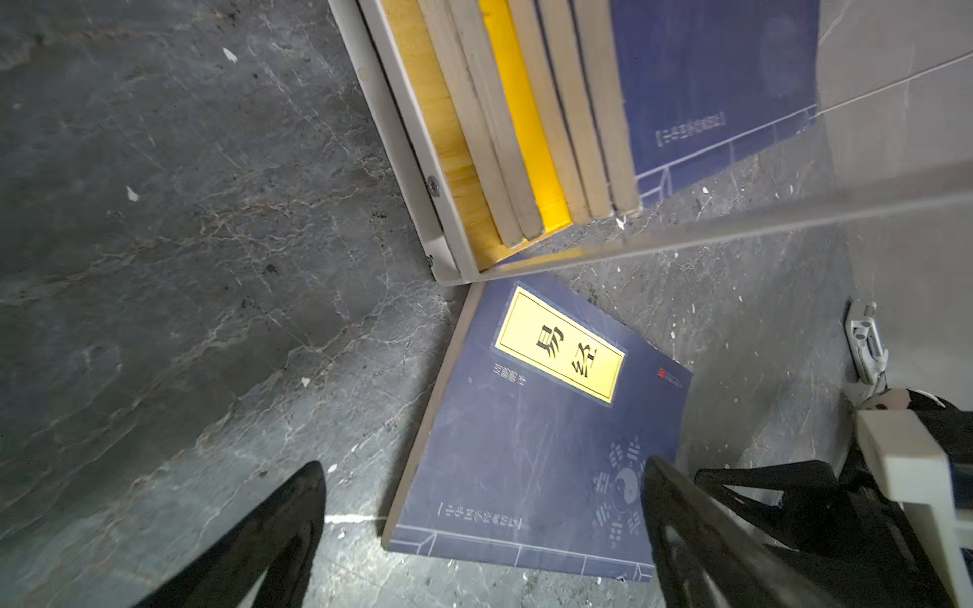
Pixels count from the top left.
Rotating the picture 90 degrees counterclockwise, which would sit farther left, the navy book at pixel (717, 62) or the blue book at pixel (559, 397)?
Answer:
The navy book
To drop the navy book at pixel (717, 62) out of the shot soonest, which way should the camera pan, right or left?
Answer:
Left
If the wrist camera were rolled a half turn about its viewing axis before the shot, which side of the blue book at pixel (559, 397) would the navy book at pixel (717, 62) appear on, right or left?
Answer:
Left
